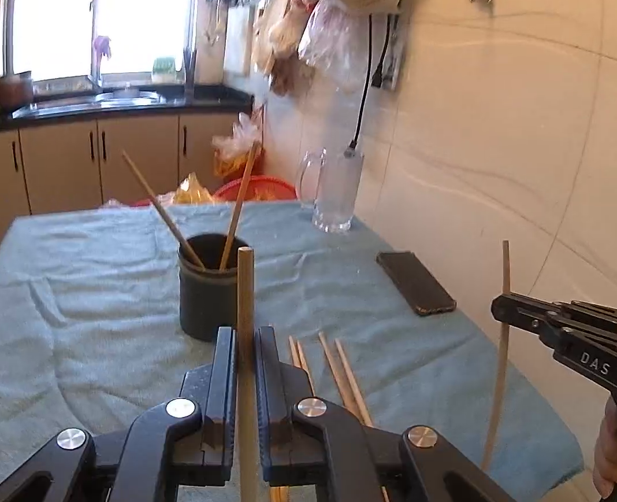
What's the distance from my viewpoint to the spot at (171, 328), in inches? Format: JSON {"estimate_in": 15.4}
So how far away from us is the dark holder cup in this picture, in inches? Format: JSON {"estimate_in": 13.8}
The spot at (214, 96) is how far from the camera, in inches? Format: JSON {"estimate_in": 66.0}
